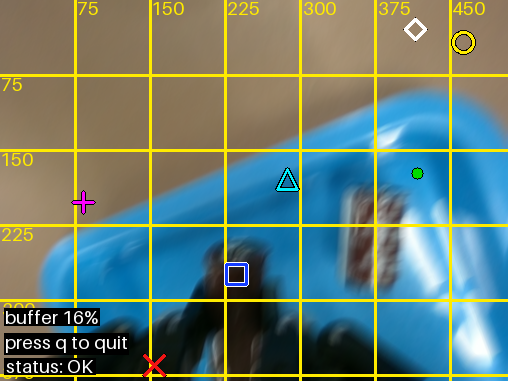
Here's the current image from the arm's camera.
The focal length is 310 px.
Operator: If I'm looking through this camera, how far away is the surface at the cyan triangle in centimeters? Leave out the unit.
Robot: 15.7
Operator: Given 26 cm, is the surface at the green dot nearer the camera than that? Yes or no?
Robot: yes
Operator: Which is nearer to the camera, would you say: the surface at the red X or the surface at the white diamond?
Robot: surface at the red X
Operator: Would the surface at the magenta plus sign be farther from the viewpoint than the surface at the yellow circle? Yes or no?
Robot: yes
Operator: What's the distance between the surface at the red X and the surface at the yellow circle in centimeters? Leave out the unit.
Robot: 19.3
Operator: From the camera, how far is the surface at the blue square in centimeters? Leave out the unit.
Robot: 12.8
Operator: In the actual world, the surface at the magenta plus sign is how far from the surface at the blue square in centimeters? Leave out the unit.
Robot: 14.2
